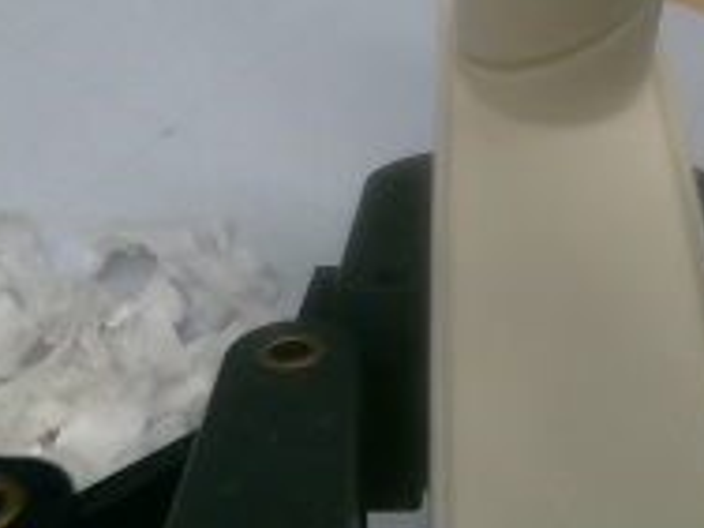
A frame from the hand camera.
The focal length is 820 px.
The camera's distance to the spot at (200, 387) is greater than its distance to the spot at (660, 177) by 94 millimeters.
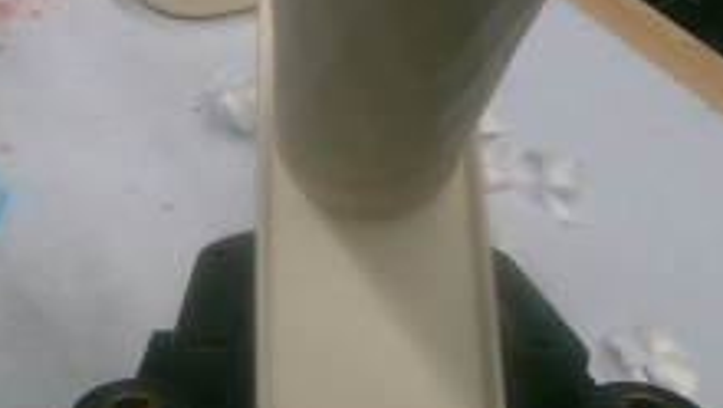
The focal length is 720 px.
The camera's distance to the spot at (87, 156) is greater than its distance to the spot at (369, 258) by 203 millimeters.
